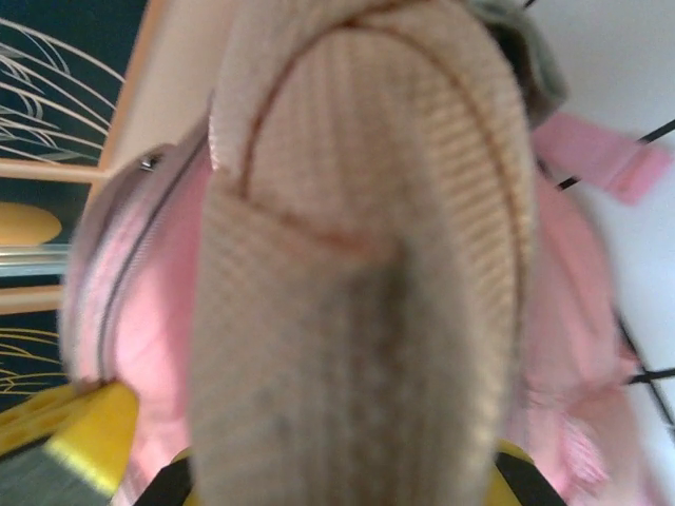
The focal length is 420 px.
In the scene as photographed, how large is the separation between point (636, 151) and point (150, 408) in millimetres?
248

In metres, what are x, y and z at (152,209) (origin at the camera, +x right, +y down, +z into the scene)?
(-0.071, -0.018, 0.158)

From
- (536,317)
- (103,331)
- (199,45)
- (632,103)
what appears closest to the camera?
(103,331)

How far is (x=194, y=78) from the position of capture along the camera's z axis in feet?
1.552

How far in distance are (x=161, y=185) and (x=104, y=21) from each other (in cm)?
33.0

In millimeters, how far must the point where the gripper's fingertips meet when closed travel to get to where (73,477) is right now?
120

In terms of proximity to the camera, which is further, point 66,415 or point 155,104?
point 155,104

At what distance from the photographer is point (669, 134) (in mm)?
182

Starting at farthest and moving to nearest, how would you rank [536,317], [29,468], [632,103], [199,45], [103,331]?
[199,45] → [536,317] → [632,103] → [103,331] → [29,468]

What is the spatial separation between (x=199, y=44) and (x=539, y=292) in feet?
1.335

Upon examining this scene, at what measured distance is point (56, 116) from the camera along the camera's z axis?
1.546 feet

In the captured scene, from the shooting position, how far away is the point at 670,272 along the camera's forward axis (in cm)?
18.3

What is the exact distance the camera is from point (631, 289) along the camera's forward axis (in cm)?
19.5

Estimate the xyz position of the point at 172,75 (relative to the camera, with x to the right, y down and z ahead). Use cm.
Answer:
(-18.3, -20.3, 46.0)

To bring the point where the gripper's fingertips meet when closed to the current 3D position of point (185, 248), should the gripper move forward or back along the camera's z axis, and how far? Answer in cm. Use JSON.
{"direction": "forward", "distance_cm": 7.3}

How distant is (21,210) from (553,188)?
714mm

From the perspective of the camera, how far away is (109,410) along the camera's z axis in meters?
0.166

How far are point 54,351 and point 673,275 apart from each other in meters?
0.844

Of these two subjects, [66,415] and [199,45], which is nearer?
[66,415]

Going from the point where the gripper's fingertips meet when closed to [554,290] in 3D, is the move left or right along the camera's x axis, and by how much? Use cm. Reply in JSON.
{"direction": "right", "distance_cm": 11.3}

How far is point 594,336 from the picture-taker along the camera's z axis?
207mm

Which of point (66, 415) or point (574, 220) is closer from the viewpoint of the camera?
point (66, 415)

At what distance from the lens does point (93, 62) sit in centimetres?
42.0

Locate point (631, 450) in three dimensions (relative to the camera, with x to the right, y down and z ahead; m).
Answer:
(0.140, 0.092, 0.197)

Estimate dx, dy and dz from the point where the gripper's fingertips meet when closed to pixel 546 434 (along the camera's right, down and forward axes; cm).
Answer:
(10.6, 5.7, 12.0)

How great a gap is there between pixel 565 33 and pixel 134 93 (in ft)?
1.439

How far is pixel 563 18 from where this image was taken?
21.3cm
